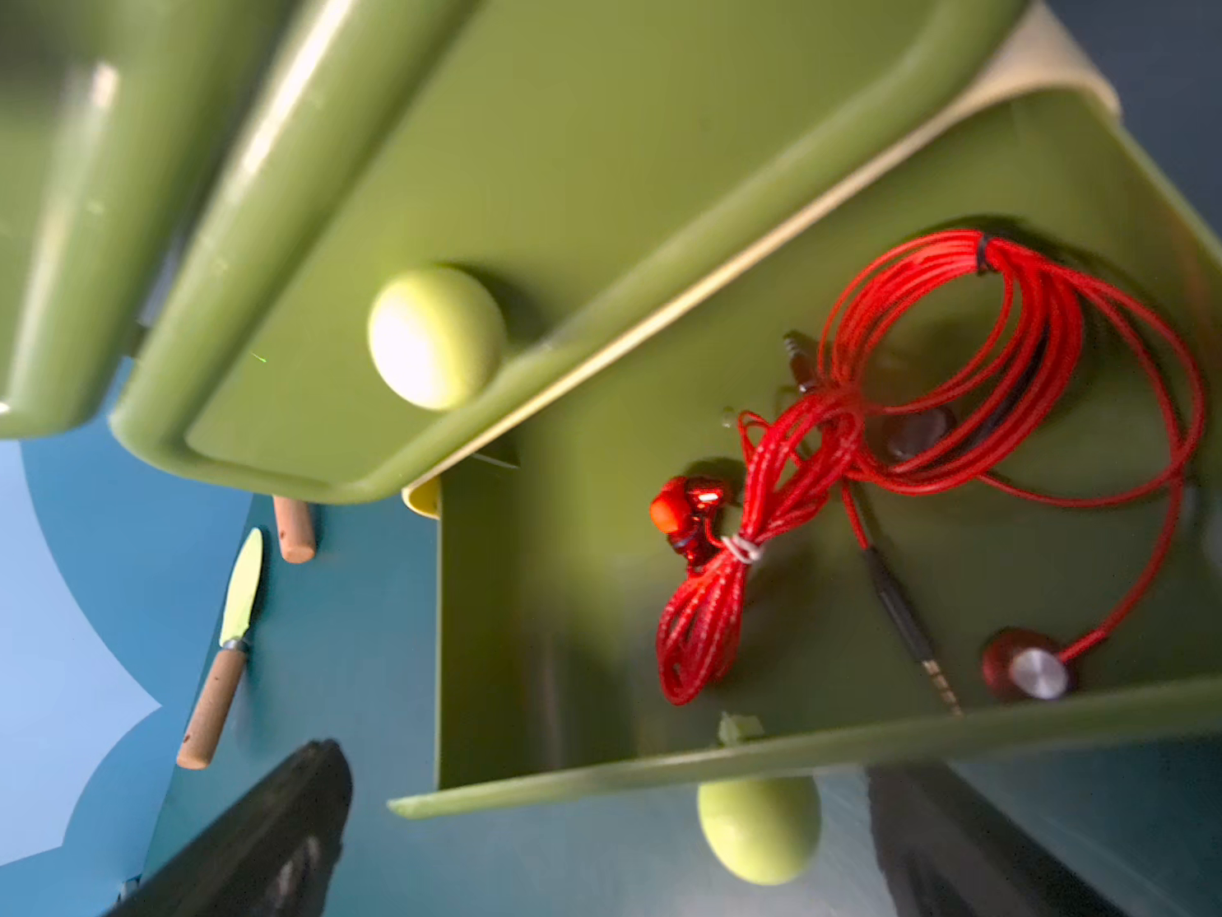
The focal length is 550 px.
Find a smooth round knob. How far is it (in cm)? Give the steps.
Location: (435, 323)
Edge pixels: (388, 383), (484, 287)
Apparent size = sqrt((484 - 388)**2 + (383 - 287)**2) = 136 px
Actual size ~ 2.2 cm
Distance from the camera = focal length * actual size / apparent size = 550 * 2.2 / 136 = 8.9 cm
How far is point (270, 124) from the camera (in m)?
0.075
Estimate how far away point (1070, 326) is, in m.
0.120
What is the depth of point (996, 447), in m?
0.126
